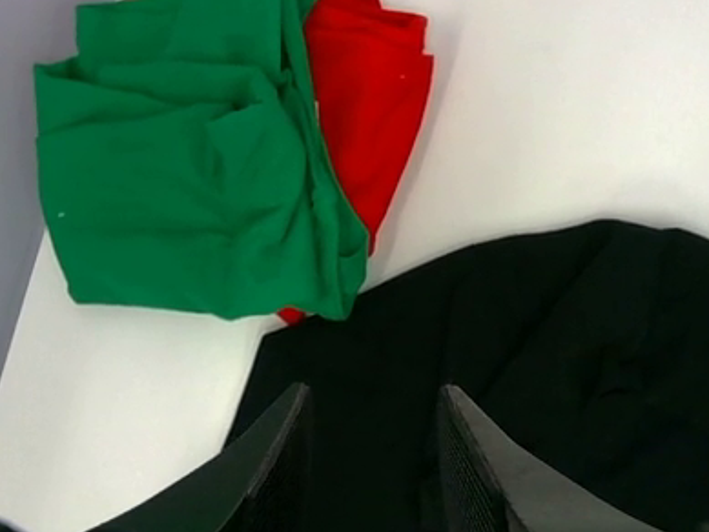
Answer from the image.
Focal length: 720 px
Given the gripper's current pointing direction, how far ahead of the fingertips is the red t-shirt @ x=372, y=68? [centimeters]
That'd be 31.7cm.
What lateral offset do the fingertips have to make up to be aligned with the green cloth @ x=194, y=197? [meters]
From here, 0.120m left.
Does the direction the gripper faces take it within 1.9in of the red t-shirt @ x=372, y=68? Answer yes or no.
no
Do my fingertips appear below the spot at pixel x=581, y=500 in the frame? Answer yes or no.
No.
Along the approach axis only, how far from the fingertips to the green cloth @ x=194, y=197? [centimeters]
27.8cm forward.
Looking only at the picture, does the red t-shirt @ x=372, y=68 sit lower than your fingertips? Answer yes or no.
No.
